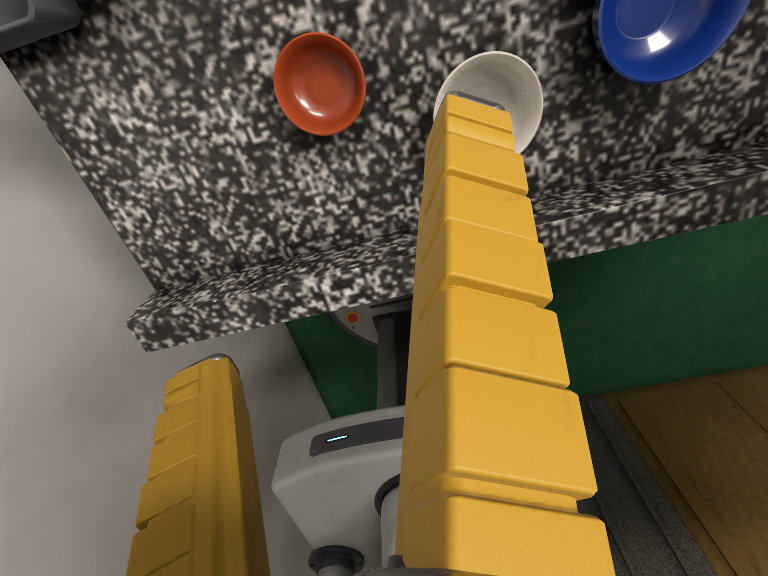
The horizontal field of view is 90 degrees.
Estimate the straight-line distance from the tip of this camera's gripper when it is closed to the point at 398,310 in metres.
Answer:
1.10

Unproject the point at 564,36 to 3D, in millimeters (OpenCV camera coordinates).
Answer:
(142, -197, 304)

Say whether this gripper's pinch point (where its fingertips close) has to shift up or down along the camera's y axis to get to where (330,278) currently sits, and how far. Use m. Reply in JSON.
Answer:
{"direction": "up", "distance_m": 0.023}

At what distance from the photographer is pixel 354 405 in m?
1.81

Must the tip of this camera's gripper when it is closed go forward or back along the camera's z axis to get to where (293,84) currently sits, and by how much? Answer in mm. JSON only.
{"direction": "forward", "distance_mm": 171}

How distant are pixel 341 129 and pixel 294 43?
0.07m

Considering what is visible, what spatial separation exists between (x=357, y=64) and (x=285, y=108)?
65 millimetres

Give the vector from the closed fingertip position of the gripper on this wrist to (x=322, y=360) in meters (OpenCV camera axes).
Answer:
(-0.267, 0.298, 1.529)

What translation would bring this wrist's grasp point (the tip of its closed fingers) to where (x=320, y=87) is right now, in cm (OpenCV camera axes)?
(-5.3, -17.8, 17.5)

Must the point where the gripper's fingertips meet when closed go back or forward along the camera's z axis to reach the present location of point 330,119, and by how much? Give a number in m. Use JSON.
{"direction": "forward", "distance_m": 0.183}

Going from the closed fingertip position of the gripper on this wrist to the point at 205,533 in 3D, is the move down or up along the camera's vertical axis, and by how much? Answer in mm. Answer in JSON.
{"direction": "down", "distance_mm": 37}

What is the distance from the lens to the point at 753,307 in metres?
1.53

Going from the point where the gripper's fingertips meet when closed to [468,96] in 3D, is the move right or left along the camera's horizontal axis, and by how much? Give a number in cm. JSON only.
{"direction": "right", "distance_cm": 1.8}

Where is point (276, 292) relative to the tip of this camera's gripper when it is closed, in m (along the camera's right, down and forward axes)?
(-0.100, -0.011, 0.213)

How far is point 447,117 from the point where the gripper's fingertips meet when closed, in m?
0.08

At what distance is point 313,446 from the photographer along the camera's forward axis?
531 millimetres

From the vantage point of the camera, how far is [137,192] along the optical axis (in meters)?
0.37

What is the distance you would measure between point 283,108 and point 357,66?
6.5 cm

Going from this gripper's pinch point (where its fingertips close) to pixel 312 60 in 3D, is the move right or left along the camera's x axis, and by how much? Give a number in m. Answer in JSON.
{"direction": "left", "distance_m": 0.058}

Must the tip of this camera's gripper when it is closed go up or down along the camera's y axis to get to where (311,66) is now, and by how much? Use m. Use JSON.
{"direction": "up", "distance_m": 0.191}
